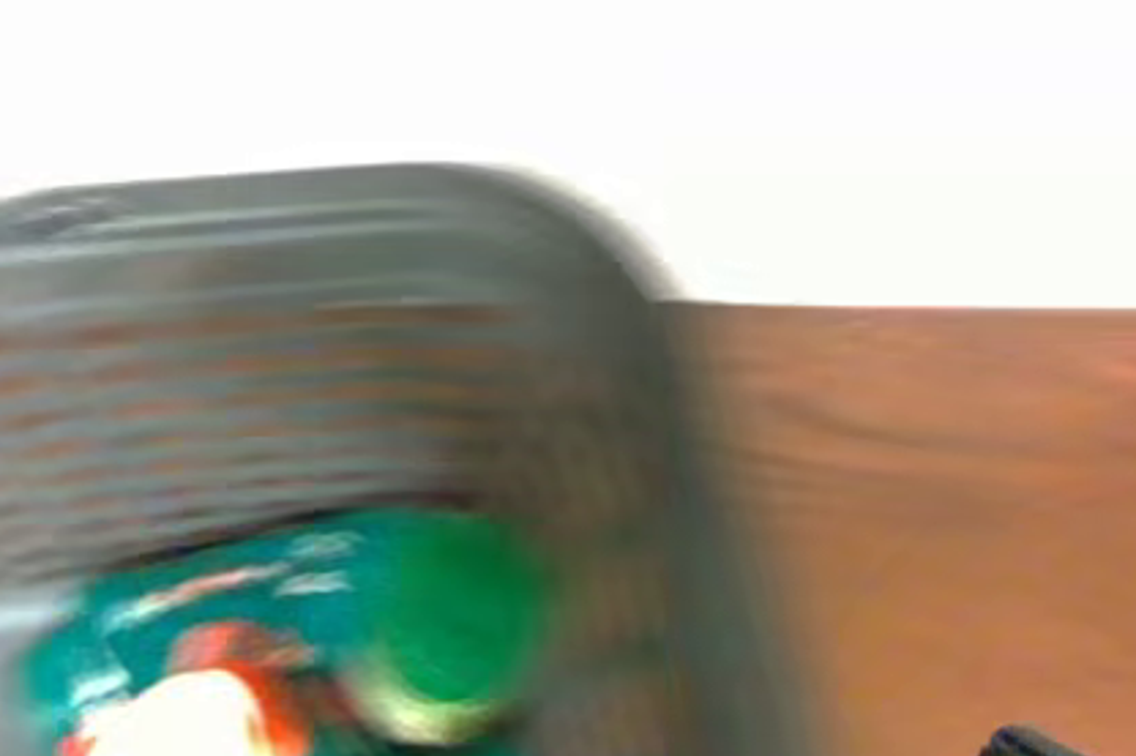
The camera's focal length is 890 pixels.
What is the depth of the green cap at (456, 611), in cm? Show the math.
True span ~ 8.5 cm
Edges: (435, 742), (473, 516)
Apparent span = sqrt((473 - 435)**2 + (742 - 516)**2) = 229 px
Distance from the camera = focal length * true span / apparent span = 890 * 8.5 / 229 = 33.0 cm
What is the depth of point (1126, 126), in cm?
44.4
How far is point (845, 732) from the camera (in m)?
0.483
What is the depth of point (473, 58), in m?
0.384
